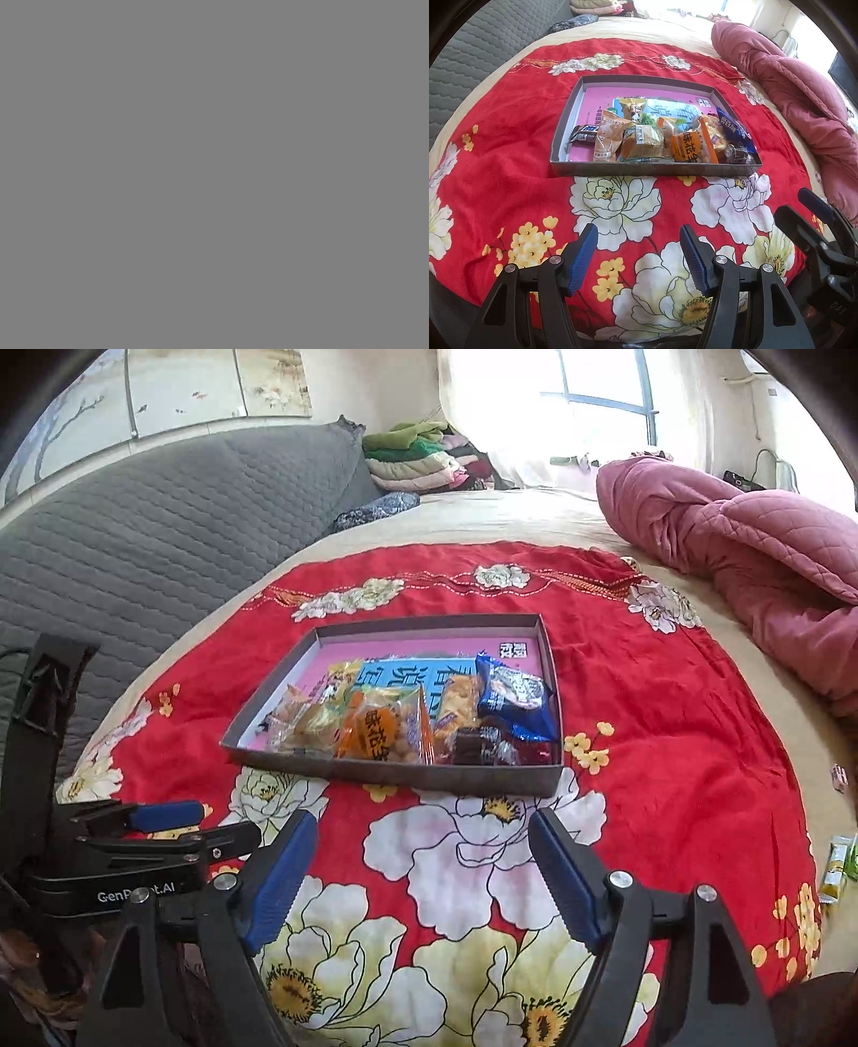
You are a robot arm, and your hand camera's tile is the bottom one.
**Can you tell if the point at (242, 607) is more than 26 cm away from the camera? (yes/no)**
Yes.

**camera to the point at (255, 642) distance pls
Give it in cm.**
48.3 cm.

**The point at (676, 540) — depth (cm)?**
46.3 cm.

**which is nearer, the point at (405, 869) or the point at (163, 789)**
The point at (405, 869).

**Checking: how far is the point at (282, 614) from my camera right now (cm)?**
55.1 cm.

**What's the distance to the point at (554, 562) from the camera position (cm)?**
49.4 cm.

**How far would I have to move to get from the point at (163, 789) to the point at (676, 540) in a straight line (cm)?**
95.9 cm.

